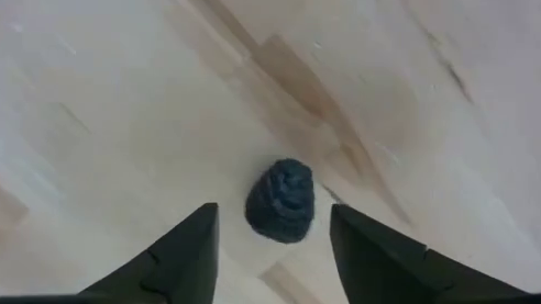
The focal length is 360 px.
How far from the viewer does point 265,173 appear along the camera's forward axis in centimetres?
12.8

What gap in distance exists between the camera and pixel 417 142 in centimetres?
12.9

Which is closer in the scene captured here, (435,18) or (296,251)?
(435,18)

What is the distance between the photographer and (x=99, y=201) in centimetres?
13.3

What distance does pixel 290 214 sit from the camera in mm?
120

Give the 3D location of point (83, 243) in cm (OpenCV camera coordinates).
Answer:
(-7.5, 3.7, 13.8)

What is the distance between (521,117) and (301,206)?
3.24 inches

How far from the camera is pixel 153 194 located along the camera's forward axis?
0.13 m

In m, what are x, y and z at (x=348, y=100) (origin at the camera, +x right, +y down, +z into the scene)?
(0.026, -0.018, 0.124)

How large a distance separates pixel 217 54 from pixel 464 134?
90mm

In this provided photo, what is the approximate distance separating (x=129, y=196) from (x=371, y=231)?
0.09 meters

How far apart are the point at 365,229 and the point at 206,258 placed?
3.8 cm

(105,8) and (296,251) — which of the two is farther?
(296,251)

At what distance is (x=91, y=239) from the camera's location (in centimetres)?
13.8

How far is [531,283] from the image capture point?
0.488ft

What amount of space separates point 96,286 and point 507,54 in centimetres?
13.6

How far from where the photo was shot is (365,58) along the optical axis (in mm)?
121

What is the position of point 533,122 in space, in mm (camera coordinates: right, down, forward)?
(91, -10, 129)

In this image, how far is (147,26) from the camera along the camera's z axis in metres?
0.12

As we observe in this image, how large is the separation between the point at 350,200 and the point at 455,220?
42 mm
